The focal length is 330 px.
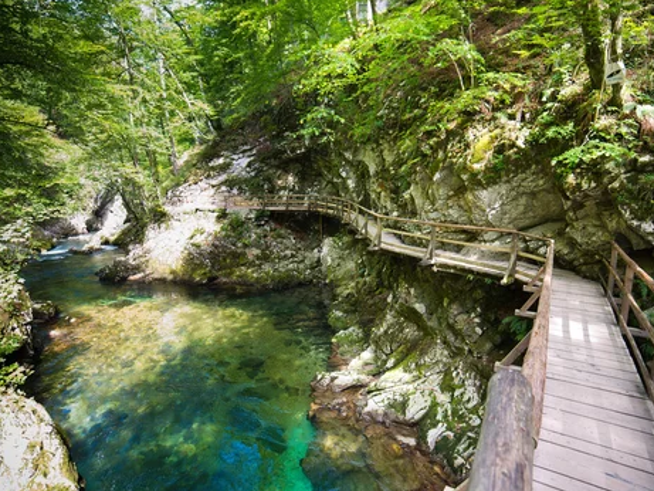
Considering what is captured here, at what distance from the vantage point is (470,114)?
8.15 meters

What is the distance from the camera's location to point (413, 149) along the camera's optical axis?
984cm

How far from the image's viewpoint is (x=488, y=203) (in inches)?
295

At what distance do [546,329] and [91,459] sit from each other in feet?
26.5

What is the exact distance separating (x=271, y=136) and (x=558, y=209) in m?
16.4

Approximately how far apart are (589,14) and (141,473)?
36.7ft

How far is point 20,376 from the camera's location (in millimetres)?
6448

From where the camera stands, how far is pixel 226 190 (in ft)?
62.3

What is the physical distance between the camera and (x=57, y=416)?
7380 mm

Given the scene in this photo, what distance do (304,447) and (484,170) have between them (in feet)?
23.3

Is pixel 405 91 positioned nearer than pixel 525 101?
No

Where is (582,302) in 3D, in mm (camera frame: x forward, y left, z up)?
(5339, -4425, -992)

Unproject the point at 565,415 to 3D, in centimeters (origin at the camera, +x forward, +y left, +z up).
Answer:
(294, -229, -163)

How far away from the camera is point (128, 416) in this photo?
7376 millimetres

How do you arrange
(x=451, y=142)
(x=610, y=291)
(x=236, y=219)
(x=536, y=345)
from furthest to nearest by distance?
(x=236, y=219) > (x=451, y=142) > (x=610, y=291) > (x=536, y=345)

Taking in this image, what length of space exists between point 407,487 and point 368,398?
1.99 metres

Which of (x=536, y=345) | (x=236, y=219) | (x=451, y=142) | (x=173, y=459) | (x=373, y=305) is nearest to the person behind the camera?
(x=536, y=345)

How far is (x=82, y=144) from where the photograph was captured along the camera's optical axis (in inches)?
491

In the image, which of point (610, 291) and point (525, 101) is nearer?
point (610, 291)

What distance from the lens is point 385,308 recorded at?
408 inches

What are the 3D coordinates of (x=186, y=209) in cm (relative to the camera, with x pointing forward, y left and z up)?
(1792, 741, 191)

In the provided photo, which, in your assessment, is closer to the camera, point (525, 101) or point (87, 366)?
point (525, 101)

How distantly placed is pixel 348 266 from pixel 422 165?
6403mm
